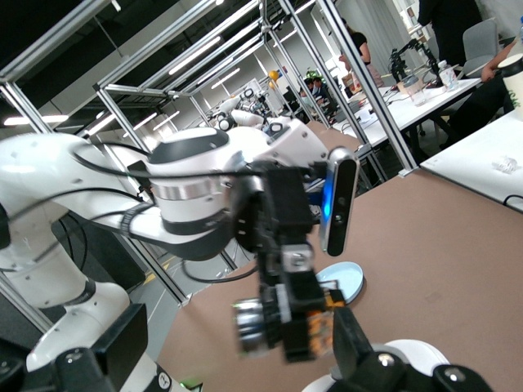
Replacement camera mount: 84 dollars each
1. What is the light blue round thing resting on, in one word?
Table
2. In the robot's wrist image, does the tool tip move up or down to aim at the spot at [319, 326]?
Down.
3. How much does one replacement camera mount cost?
84 dollars
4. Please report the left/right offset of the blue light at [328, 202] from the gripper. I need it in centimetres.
Right by 8.1 cm.
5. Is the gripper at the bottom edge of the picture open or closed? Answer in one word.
Open
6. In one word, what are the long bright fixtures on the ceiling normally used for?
Lighting
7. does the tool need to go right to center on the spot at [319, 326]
Yes.
